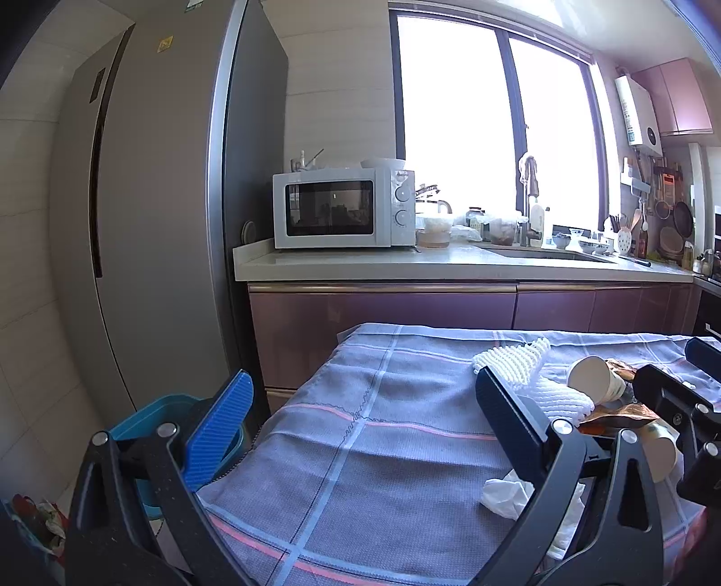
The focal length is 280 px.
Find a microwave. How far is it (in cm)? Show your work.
Position in the image: (324, 208)
Endpoints: (343, 168), (344, 247)
Size in pixels = sqrt((344 - 343)**2 + (247 - 168)**2) = 79 px
Physical size ~ 24.3 cm
Distance = focal length * physical size / size in pixels = 280 * 24.3 / 79 = 86.1 cm
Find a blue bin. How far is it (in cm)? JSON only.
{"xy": [171, 408], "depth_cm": 33.1}
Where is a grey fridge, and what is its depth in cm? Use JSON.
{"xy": [169, 147], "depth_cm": 48.7}
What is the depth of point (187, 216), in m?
0.535
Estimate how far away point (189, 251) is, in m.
0.556
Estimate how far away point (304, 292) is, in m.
0.678
